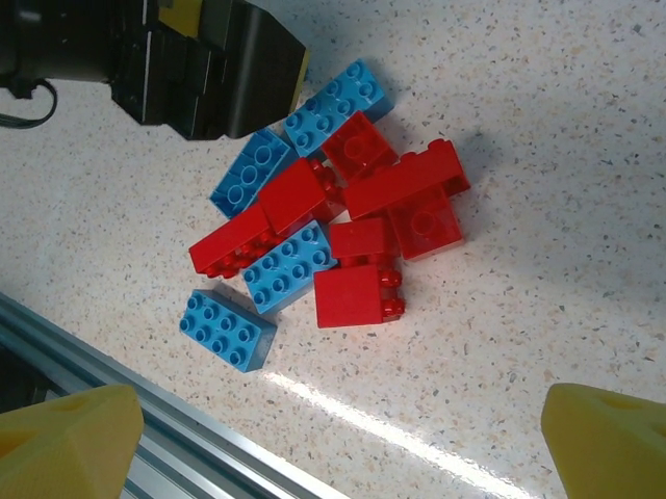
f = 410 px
(1) Which has less clearance from the photo's top edge, the red lego @ x=357, y=148 or the light-blue studded plastic brick @ x=239, y=337?
Solution: the red lego
(2) If I want to set a napkin beside the light-blue studded plastic brick @ x=239, y=337 on the side facing the red lego @ x=357, y=148, which side of the light-blue studded plastic brick @ x=239, y=337 is that in the image, left or right?
Solution: right
(3) With x increasing toward the image's left edge, which of the red lego @ x=357, y=148 or the light-blue studded plastic brick @ x=239, y=337 has the larger x?
Solution: the light-blue studded plastic brick
